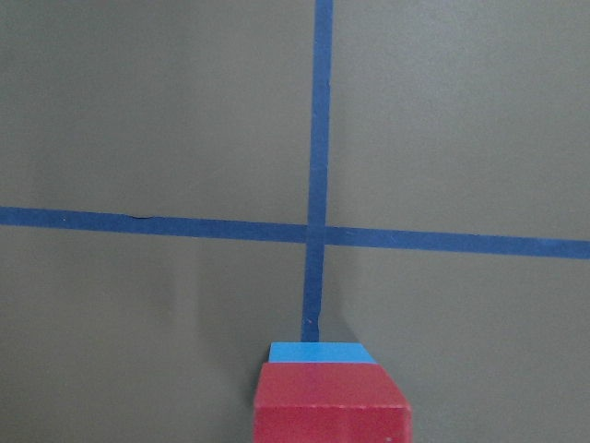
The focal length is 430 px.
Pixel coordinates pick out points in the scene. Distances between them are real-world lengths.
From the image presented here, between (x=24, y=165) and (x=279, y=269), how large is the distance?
0.152 metres

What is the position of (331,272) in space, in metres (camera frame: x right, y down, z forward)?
(0.020, 0.027, 0.234)

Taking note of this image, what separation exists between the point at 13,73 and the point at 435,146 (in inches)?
9.41

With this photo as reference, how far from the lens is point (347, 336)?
9.14 inches

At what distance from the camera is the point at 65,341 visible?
0.761ft

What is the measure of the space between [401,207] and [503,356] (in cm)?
9.8

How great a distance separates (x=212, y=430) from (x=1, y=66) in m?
0.233

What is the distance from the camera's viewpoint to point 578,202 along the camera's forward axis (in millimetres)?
236

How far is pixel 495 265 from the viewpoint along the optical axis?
0.234m

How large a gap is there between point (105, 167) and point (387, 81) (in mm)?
164

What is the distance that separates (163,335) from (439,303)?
0.495 feet

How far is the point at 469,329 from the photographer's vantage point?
233 millimetres

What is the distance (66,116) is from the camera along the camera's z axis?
23.7 centimetres

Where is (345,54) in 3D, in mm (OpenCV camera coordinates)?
(28, -94, 239)

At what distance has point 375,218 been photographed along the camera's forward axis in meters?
0.235

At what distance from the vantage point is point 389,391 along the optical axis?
0.509ft

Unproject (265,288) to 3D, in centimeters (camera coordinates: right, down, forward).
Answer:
(-1.6, 3.5, 23.3)

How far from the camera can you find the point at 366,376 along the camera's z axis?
0.170 m
